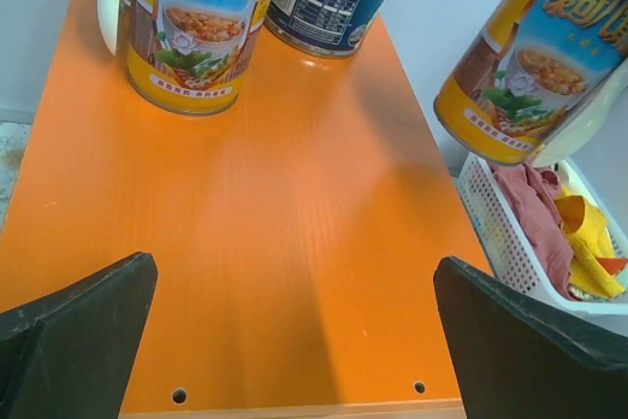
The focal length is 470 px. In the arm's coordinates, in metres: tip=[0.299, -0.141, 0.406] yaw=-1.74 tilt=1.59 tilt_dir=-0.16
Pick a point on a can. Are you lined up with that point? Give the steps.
Can: at (564, 25)
Spot straight below the gripper: (244, 334)
Offset right in the image ~ 0.104 m
Offset up in the image ~ 0.110 m
Image right, in the arm's axes = (cos(yaw), sin(yaw)) = (cos(-1.74), sin(-1.74)) = (-0.168, -0.986)
Image up, in the arm's axes = (-sin(yaw), cos(yaw)) = (0.986, -0.168)
Move = offset right * image right + offset up * image up = 0.104 * (-0.168, -0.986) + 0.110 * (0.986, -0.168) = (0.091, -0.121) m
Goal = tip + move = (0.299, -0.141) + (0.091, -0.121) = (0.390, -0.262) m
Length of the move = sqrt(0.091**2 + (-0.121)**2) = 0.151 m
Lined up (within 0.02 m)? 0.151 >= 0.02, so no
